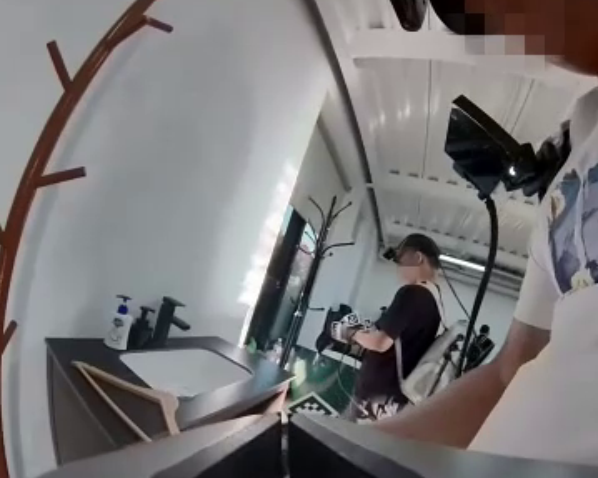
How far back from the lens is the spot at pixel (x=342, y=137)?
[A] 2.4 m [B] 10.3 m [C] 5.0 m
A
Depth order question: does the spot at pixel (x=237, y=338) come after the spot at pixel (x=435, y=229) going away from the camera?
[A] Yes [B] No
B
Please compare the spot at pixel (x=122, y=275) and the spot at pixel (x=180, y=385) and say which is nearer to the camera.
[A] the spot at pixel (x=180, y=385) [B] the spot at pixel (x=122, y=275)
A
Please tell me whether the spot at pixel (x=219, y=280) or the spot at pixel (x=513, y=287) is farther from the camera.
[A] the spot at pixel (x=513, y=287) [B] the spot at pixel (x=219, y=280)
A
How far is the spot at pixel (x=513, y=287) to the spot at pixel (x=219, y=280)?
[A] 11.1 m [B] 22.6 m [C] 5.5 m [D] 45.8 m
C
Find the distance between the spot at pixel (x=122, y=275) and the spot at pixel (x=237, y=338).
[A] 0.8 m [B] 1.8 m [C] 0.4 m [D] 0.2 m
A
Judging from the image, how far is the spot at pixel (x=435, y=229) from the spot at pixel (x=180, y=385)?
[A] 4.5 m [B] 7.2 m
A
